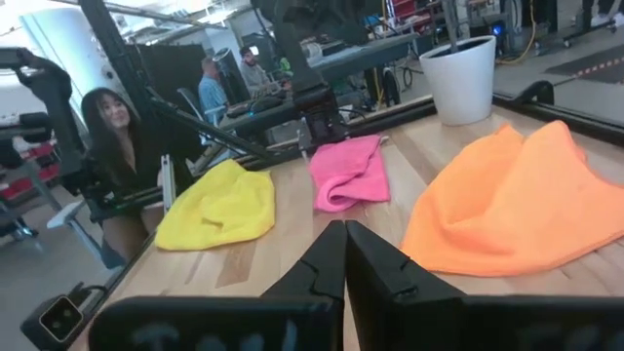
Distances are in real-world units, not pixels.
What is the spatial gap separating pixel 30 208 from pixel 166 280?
4.621 metres

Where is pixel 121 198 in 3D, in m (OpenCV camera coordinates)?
(-0.511, 0.054, 0.839)

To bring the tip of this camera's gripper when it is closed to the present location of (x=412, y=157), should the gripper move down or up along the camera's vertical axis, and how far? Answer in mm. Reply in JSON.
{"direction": "up", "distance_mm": 55}

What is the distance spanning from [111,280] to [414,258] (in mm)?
465

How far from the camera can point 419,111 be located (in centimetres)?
72.9

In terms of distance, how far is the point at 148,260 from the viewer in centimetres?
53.0

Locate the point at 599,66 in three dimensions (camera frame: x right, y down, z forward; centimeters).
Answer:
(269.5, -105.0, 296.7)

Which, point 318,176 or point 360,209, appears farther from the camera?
point 318,176

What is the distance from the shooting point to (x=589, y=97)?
2483mm

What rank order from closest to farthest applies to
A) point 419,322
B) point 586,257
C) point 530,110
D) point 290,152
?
point 419,322 → point 586,257 → point 530,110 → point 290,152

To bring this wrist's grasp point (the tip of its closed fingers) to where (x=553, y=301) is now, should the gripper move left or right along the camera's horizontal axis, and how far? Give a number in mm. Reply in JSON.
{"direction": "right", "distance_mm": 16}

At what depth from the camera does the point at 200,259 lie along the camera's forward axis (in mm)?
478

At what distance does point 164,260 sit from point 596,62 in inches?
163.07

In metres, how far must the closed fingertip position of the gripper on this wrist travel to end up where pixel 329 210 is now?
0.369

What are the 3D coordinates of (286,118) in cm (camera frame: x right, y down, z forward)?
(-9.3, -20.5, 109.3)

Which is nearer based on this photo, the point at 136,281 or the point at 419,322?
the point at 419,322

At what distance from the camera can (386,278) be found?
0.215 feet

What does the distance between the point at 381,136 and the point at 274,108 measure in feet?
1.670

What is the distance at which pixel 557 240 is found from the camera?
0.283 metres

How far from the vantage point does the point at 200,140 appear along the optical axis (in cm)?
81.4

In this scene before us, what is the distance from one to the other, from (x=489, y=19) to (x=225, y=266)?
5495mm

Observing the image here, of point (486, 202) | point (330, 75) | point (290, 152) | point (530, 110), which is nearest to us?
point (486, 202)

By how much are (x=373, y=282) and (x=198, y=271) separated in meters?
0.432

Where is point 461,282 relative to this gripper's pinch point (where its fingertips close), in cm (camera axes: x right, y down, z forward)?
(12.5, 7.7, 18.0)

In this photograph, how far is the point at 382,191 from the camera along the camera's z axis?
472mm

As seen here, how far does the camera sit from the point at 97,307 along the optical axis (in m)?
0.446
